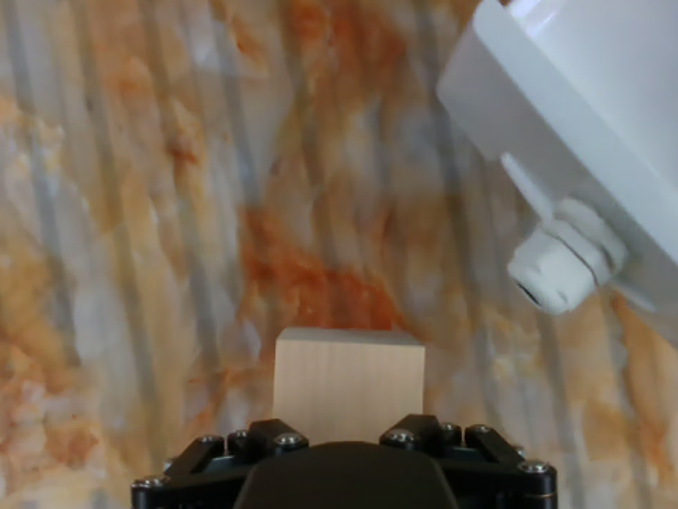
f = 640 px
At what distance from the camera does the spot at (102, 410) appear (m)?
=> 0.382 m.
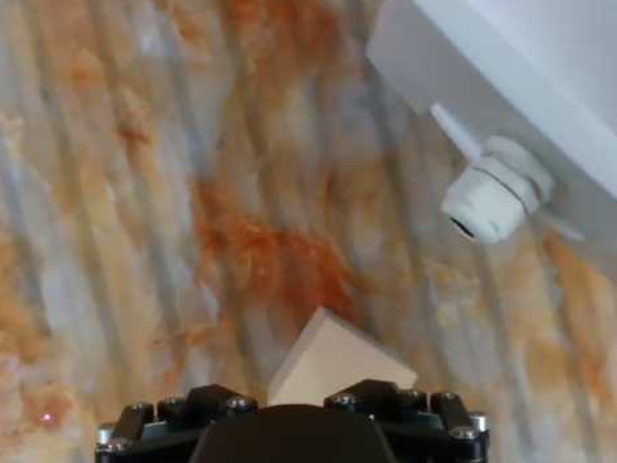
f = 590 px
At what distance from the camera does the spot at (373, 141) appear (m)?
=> 0.382 m.
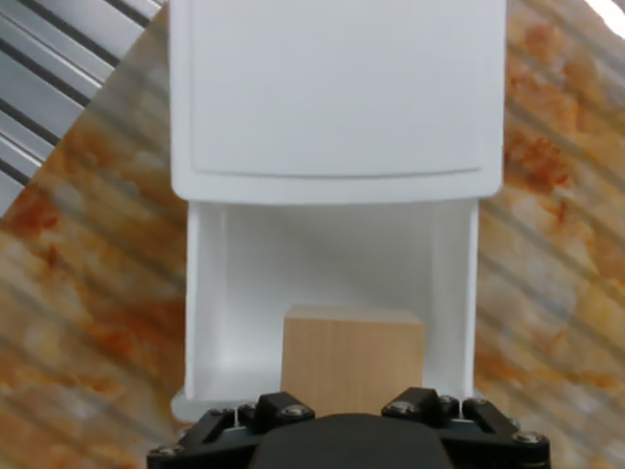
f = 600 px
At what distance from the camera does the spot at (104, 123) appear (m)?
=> 0.506 m.
